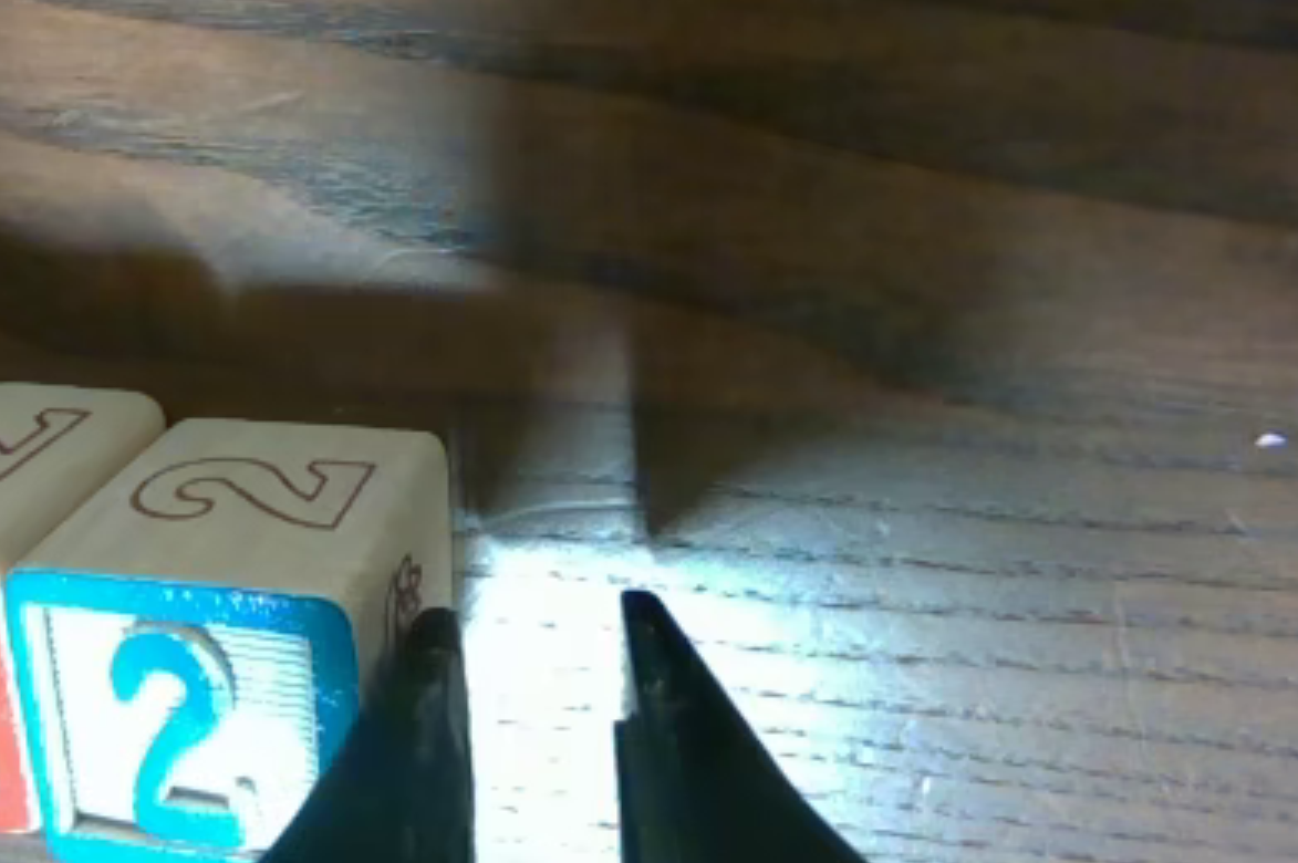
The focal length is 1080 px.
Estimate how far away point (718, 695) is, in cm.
7.6
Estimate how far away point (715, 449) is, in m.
0.103
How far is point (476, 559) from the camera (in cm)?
11.1
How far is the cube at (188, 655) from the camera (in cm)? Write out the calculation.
Real span ≈ 3.0 cm
Edge pixels: (18, 655), (383, 655)
Apparent span = 383 − 18 = 365 px
Distance from the camera = focal length × real span / apparent span = 1080 × 3.0 / 365 = 8.9 cm
